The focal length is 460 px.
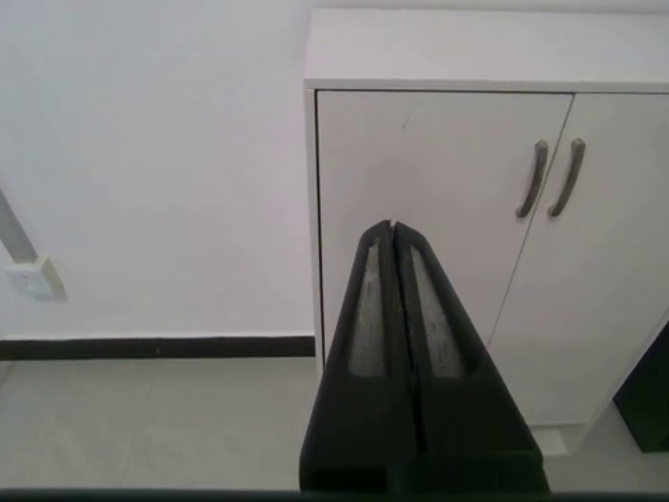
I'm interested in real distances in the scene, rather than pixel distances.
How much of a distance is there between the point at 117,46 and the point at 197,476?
31.71 inches

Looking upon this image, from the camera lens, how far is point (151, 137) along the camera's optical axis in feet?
2.56

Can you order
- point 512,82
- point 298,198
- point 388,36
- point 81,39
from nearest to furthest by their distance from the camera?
1. point 512,82
2. point 388,36
3. point 81,39
4. point 298,198

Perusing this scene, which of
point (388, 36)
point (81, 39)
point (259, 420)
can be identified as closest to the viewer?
point (388, 36)

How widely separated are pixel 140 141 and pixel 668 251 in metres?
0.81

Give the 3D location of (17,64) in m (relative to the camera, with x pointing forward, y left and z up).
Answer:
(0.707, 0.473, 0.278)

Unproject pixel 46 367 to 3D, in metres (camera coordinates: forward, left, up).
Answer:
(1.130, 0.693, -0.281)

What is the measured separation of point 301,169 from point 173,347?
0.59 metres

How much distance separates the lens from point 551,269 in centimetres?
59.7

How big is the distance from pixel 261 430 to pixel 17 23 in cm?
84.5

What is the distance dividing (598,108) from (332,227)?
306 mm

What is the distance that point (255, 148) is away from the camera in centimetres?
79.1

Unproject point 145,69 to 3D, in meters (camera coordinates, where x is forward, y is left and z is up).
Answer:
(0.711, 0.286, 0.277)

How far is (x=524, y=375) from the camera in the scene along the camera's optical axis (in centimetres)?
75.9

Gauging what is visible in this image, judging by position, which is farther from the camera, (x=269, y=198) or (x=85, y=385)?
(x=85, y=385)

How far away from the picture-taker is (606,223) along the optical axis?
54.9 cm

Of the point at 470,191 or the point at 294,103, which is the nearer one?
the point at 470,191

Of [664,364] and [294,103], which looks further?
[664,364]

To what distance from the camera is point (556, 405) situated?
822 millimetres

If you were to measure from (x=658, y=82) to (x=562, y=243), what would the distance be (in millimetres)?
206

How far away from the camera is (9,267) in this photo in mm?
925

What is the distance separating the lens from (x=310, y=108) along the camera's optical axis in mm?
429

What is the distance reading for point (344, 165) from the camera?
484 mm
